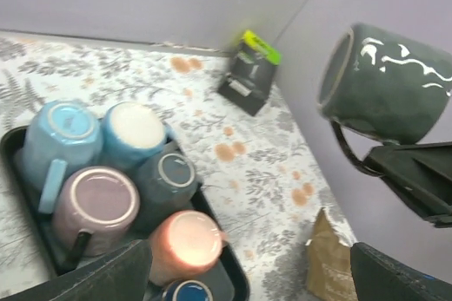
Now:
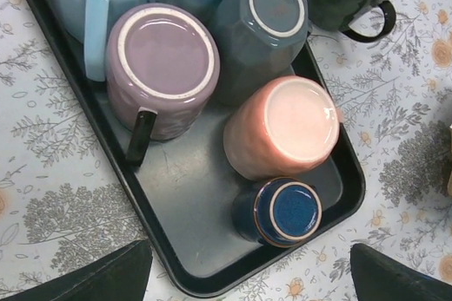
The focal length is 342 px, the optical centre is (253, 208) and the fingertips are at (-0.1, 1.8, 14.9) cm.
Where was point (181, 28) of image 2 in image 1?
[114, 181]
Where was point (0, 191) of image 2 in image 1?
out of view
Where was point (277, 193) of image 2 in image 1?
[178, 289]
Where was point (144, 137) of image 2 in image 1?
[79, 252]
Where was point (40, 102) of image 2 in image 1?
out of view
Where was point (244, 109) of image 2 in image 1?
[155, 232]
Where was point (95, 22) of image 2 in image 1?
[54, 175]
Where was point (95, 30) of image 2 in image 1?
[53, 180]
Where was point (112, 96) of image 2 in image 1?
[57, 224]
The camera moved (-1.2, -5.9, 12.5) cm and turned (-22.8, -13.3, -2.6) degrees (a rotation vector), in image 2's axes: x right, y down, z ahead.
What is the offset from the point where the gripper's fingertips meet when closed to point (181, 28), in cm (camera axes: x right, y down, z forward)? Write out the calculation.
In image 1: (114, 181)
Lens distortion: small, but the parallax is too slight for a reliable depth
Depth by eye ~ 25.6 cm
Right of the camera ~ -5.4 cm
Down from the camera ~ -13.7 cm
Offset = (right, down, depth) - fingertips = (-5.4, -13.7, 25.6) - (-0.1, 1.8, 14.9) = (-5.3, -15.5, 10.7) cm
Is that point where the fingertips would close? no
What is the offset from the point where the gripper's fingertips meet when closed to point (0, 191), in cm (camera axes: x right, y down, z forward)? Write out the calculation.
In image 1: out of view, so can't triangulate
Depth by eye ~ 28.1 cm
Right of the camera ~ -21.1 cm
Down from the camera ~ -1.5 cm
Offset = (right, down, depth) - fingertips = (-21.1, -1.5, 28.1) - (-0.1, 1.8, 14.9) = (-21.0, -3.3, 13.2) cm
Is that point where the fingertips would close? no
